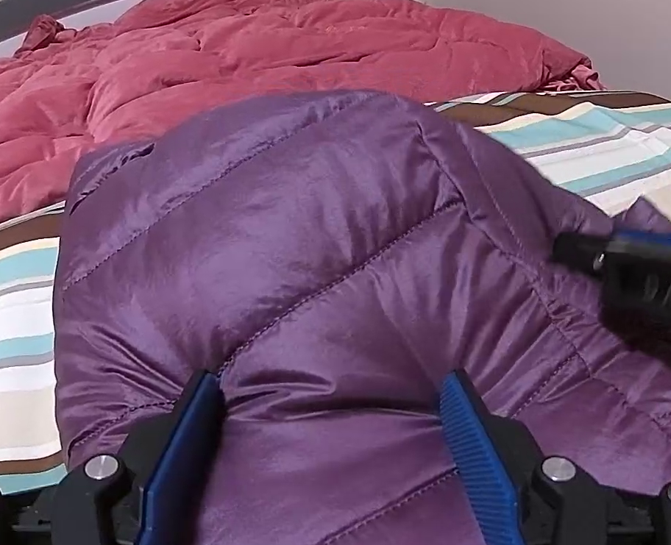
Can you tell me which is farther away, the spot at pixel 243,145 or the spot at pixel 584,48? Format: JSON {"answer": "spot at pixel 584,48"}
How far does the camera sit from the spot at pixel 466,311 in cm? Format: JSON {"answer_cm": 15.6}
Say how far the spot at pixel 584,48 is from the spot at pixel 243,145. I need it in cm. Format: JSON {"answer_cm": 165.9}
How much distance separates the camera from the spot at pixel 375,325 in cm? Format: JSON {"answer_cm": 15.1}
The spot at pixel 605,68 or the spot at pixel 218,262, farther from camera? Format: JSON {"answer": "spot at pixel 605,68"}
